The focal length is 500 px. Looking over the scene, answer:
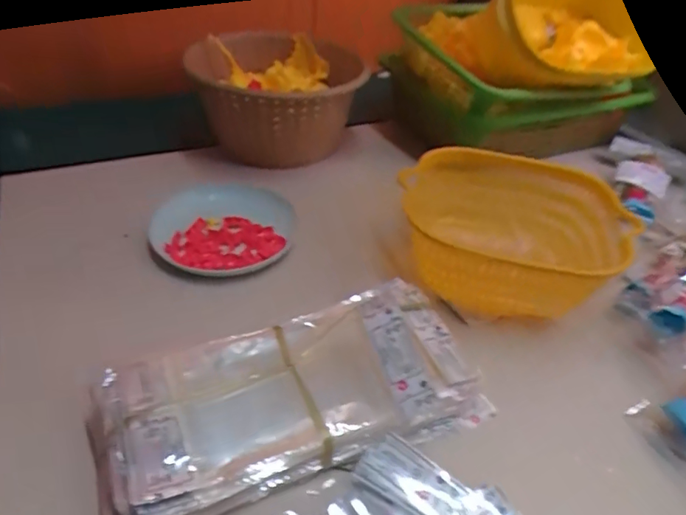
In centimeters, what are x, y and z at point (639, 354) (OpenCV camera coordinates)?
(26.0, 8.5, 44.2)

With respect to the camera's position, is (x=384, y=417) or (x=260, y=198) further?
(x=260, y=198)

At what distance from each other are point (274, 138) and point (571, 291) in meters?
0.35

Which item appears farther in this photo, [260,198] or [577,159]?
[577,159]

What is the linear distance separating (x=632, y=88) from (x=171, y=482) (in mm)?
688

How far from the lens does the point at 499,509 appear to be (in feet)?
1.03

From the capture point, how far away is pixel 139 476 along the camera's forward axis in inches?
11.48

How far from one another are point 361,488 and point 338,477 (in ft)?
0.06

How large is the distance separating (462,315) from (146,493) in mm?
286

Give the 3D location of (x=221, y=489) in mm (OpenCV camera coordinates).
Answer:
(-72, 138, 300)

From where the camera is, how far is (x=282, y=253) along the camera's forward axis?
1.600ft

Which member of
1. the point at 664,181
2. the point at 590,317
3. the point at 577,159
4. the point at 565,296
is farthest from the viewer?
the point at 577,159

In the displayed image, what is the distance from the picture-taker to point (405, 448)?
0.34 metres

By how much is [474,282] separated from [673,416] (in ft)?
0.56

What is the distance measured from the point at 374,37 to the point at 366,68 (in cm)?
3.5

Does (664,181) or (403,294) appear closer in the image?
(403,294)

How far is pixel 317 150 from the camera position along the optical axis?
64.7 centimetres

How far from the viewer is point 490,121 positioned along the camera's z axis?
0.60 meters

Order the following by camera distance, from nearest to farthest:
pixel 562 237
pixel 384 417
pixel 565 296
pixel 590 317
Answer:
pixel 384 417
pixel 565 296
pixel 590 317
pixel 562 237

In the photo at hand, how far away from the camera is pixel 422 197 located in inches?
20.16

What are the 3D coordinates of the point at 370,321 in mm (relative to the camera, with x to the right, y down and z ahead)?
(21, 48, 377)

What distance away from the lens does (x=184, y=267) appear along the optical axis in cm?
46.0

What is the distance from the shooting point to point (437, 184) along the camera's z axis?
0.52 meters
